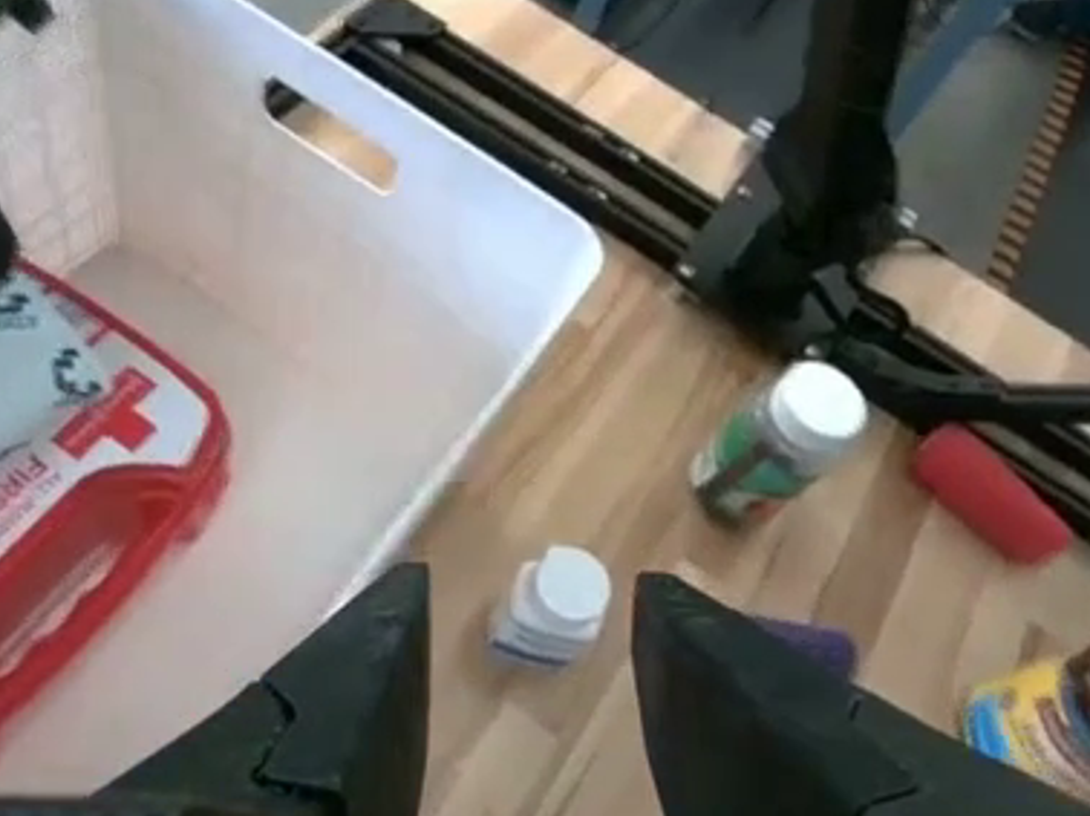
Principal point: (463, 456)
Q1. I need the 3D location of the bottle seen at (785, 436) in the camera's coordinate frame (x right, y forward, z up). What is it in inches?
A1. (7.2, 20.8, 0.4)

